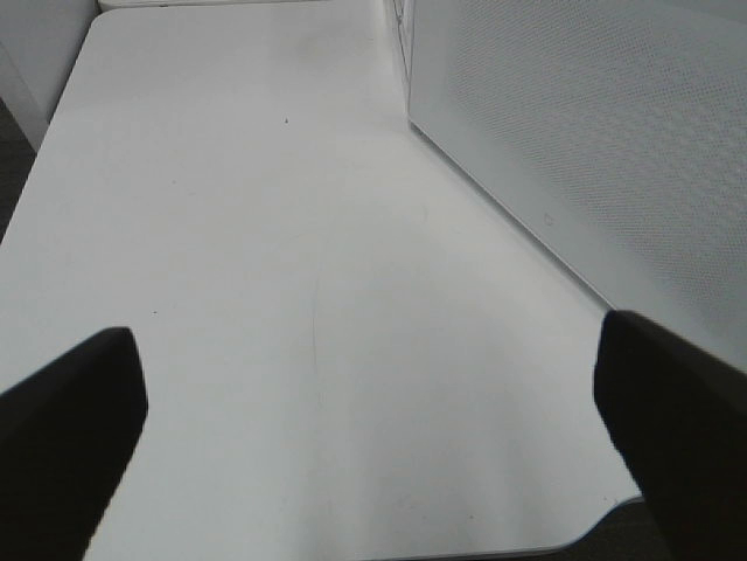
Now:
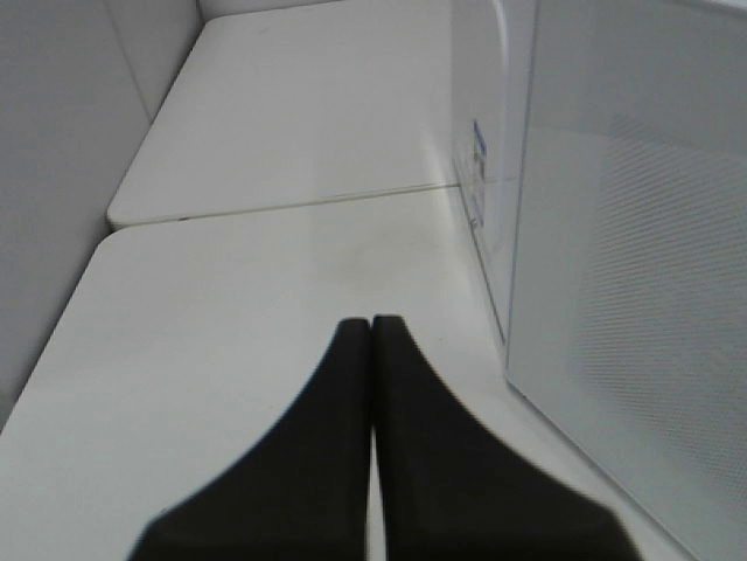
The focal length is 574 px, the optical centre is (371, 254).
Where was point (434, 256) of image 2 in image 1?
[369, 46]
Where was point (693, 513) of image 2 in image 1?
[500, 179]
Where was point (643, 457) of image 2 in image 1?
[478, 151]
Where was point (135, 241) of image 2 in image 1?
[124, 20]
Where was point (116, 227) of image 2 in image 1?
[105, 8]
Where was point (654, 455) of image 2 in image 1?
[483, 147]
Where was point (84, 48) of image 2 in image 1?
out of view
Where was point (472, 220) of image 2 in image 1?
[398, 17]
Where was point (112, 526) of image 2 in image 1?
[139, 194]
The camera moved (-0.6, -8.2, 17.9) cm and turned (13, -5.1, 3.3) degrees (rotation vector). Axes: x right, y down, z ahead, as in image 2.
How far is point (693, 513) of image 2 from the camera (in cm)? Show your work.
In image 1: (500, 179)
Lens distortion: small
Without the rotation = (500, 179) rotated by (-13, 5.1, -3.3) degrees = (553, 301)
Disparity in y = 301 - 513 = -212 px
Pixels from centre = 301 - 254 = 47 px
Depth = (focal length * move down - pixels from centre * move ahead) / disparity = (574 * (-8.2) - 47 * 17.9) / (-212) = (-4706.8 - 841.3) / (-212) = -5548.1 / (-212) = 26.2 cm
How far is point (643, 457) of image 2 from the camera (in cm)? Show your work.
In image 1: (478, 151)
Lens distortion: small
Without the rotation = (478, 151) rotated by (-13, 5.1, -3.3) degrees = (527, 274)
Disparity in y = 274 - 457 = -183 px
Pixels from centre = 274 - 254 = 20 px
Depth = (focal length * move down - pixels from centre * move ahead) / disparity = (574 * (-8.2) - 20 * 17.9) / (-183) = (-4706.8 - 358) / (-183) = -5064.8 / (-183) = 27.7 cm
